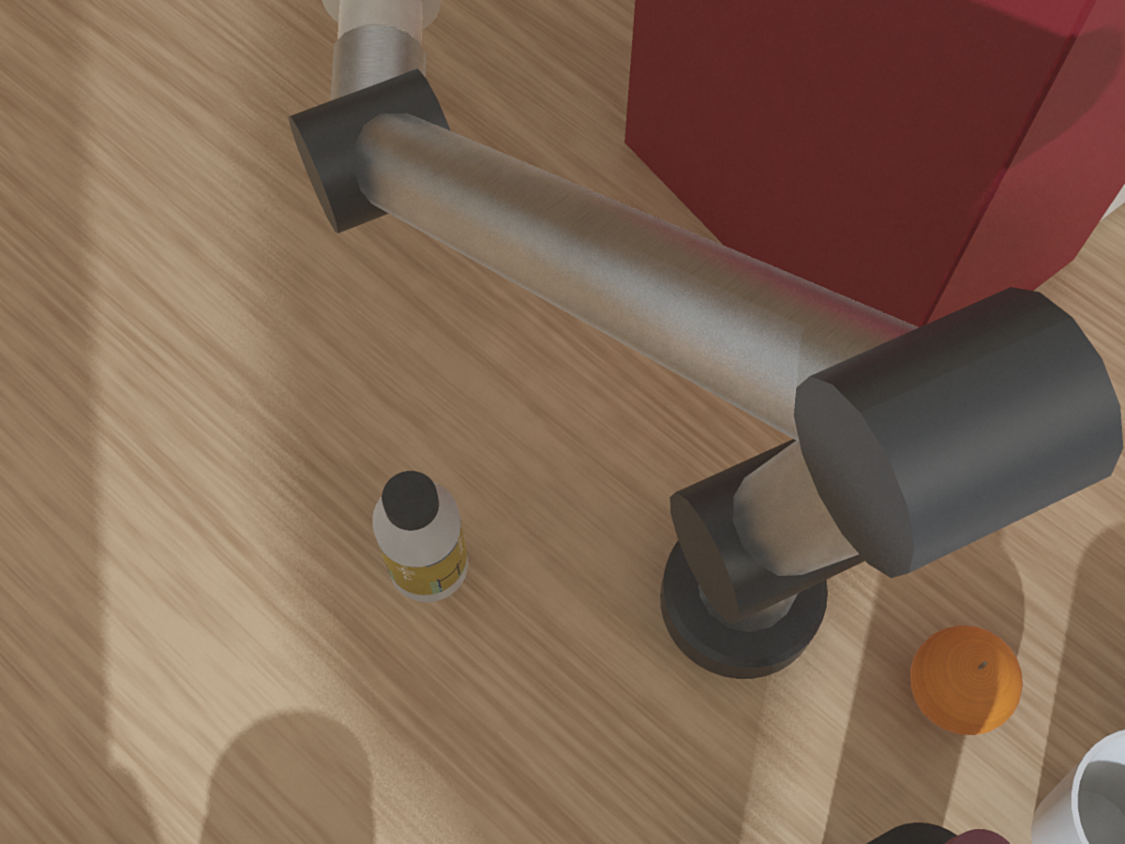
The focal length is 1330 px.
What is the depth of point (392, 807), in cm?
76.5
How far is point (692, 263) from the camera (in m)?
0.537
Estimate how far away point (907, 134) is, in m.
0.674
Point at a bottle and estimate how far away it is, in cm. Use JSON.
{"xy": [420, 536], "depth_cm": 73.1}
